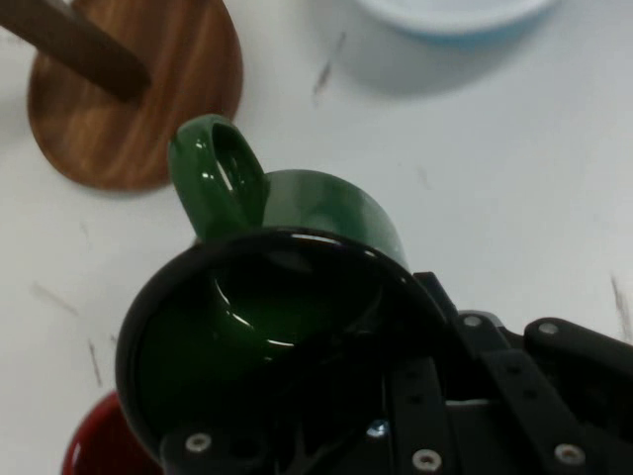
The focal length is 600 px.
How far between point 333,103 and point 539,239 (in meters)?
0.14

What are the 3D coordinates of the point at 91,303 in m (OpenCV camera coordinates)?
(-0.137, 0.041, 0.367)

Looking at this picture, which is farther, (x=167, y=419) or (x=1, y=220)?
(x=1, y=220)

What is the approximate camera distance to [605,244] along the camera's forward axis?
0.991 ft

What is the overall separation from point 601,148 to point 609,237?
1.81 inches

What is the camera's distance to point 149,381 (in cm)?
16.4

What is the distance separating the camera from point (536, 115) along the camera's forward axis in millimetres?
320

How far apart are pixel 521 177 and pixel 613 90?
64mm

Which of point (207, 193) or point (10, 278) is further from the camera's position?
point (10, 278)

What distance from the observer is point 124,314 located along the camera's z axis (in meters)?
0.36

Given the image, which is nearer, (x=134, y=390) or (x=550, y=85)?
(x=134, y=390)

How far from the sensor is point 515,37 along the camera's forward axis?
32.9 centimetres

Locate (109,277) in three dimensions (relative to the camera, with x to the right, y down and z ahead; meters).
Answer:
(-0.127, 0.025, 0.368)

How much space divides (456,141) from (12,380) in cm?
30.2

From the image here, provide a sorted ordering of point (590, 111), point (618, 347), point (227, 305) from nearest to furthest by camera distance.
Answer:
point (618, 347) → point (227, 305) → point (590, 111)

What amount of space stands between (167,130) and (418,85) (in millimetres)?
147

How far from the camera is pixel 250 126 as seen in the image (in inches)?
14.16

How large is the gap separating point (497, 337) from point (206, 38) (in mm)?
272

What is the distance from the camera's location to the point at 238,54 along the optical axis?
357 mm

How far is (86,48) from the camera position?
0.998ft

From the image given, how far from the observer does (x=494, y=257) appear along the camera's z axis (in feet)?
1.03

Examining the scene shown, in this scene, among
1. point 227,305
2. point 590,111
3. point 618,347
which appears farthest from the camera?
point 590,111

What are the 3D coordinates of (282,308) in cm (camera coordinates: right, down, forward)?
(-1.1, 2.3, 19.5)
